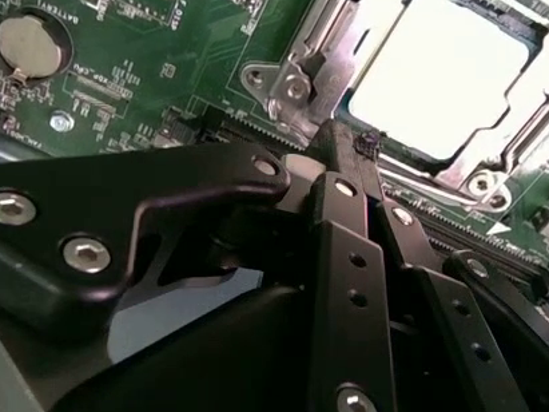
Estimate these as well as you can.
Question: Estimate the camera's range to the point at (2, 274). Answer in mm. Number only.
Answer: 67

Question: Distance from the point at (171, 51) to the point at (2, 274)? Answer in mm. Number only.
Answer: 113

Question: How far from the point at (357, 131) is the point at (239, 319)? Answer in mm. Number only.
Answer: 104

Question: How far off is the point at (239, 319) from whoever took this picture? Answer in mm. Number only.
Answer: 80

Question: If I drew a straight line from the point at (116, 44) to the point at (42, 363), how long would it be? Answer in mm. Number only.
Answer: 123

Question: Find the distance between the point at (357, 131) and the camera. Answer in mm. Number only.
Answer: 170

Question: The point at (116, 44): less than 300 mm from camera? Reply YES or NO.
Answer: YES.

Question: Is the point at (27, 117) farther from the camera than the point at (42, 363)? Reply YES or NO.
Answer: YES.

